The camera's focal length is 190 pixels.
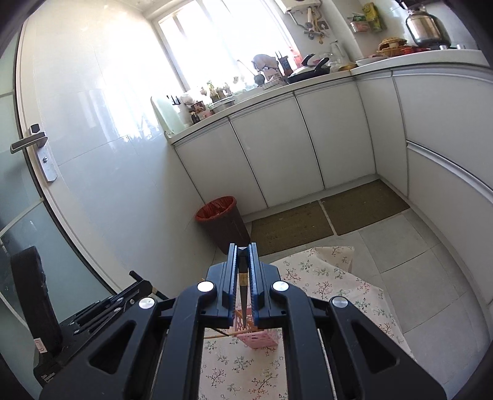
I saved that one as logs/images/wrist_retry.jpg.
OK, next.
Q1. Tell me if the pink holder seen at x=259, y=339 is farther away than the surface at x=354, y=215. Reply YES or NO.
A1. NO

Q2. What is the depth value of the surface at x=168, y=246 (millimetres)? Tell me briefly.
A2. 840 millimetres.

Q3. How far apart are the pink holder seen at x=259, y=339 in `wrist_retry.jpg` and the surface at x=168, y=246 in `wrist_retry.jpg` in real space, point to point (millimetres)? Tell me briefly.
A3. Roughly 646 millimetres.

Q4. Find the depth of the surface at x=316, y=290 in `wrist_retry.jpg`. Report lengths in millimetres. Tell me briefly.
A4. It's about 441 millimetres away.

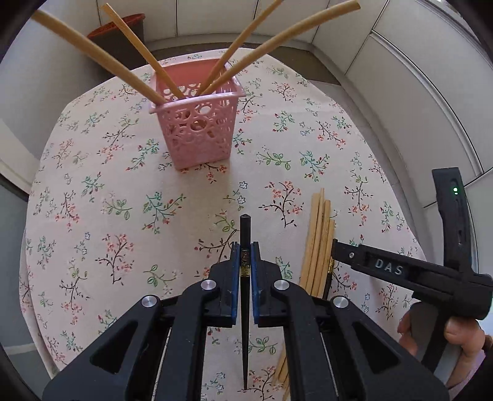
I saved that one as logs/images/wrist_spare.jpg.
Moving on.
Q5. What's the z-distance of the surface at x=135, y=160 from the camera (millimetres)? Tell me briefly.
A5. Roughly 206 millimetres from the viewpoint.

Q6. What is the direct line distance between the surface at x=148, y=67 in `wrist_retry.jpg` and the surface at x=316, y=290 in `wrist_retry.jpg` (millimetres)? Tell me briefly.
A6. Roughly 1626 millimetres in a straight line.

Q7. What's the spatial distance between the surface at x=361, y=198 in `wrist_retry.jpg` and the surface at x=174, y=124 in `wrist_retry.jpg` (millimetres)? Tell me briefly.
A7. About 1324 millimetres.

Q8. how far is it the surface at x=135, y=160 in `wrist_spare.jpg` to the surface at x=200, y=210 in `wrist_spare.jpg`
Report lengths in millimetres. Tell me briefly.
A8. Around 109 millimetres.

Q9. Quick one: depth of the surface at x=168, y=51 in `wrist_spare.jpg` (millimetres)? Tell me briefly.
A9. Somewhere near 703 millimetres.

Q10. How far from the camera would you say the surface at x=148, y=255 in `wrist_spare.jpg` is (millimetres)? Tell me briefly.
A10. Looks like 172 millimetres.

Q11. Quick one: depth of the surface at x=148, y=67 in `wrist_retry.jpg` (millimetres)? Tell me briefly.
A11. That's 1007 millimetres.

